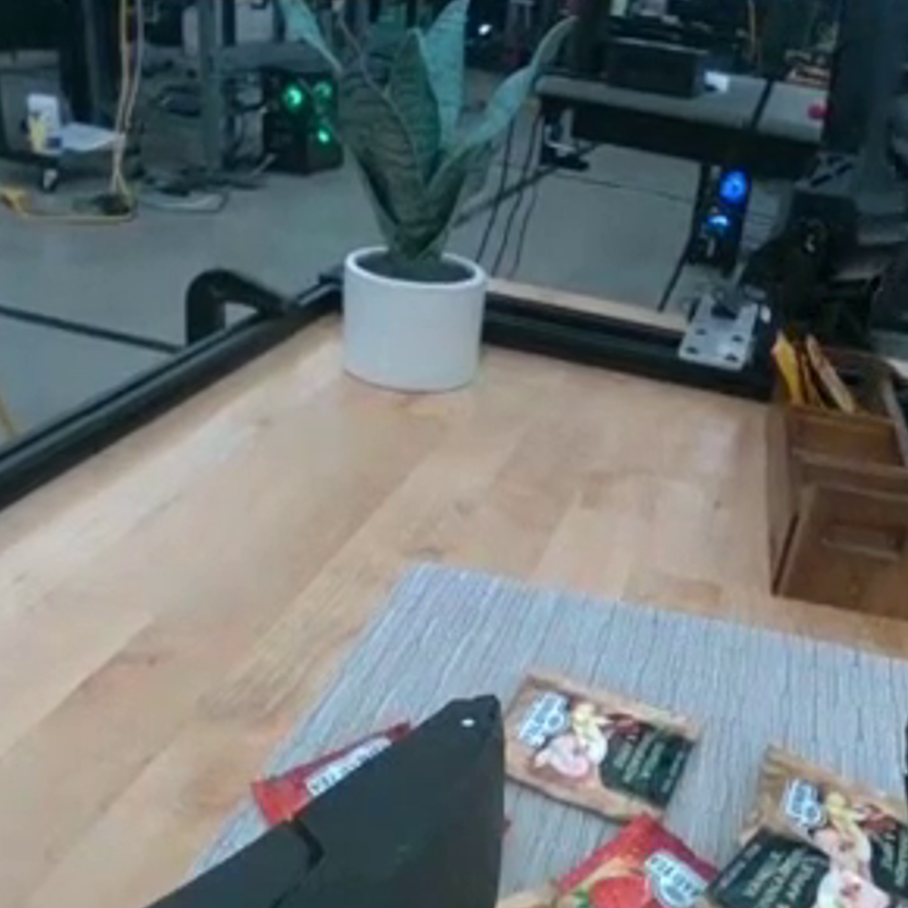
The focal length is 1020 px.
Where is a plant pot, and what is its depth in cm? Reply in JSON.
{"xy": [411, 320], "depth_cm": 66.1}
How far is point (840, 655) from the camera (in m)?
0.477
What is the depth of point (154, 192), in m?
4.023
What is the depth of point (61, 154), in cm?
360.8
